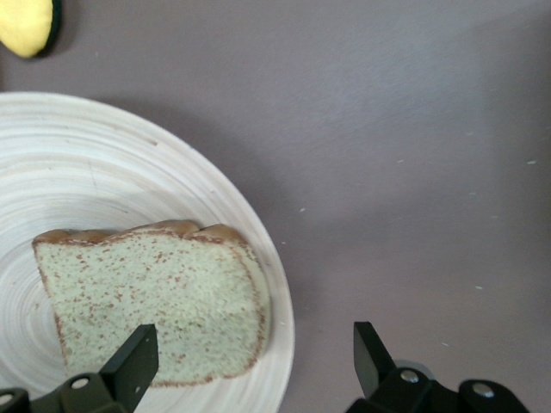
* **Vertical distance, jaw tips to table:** 9.4 cm.
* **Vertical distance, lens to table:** 24.8 cm.
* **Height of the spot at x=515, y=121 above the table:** 0.0 cm.
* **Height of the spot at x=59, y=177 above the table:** 2.8 cm.
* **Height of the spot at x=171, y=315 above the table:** 4.1 cm.
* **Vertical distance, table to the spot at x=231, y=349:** 4.6 cm.
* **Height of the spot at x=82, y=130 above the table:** 3.9 cm.
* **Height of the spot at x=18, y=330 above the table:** 1.9 cm.
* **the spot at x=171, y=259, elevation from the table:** 4.3 cm.
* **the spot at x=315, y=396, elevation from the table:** 0.0 cm.
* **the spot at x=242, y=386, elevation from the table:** 3.2 cm.
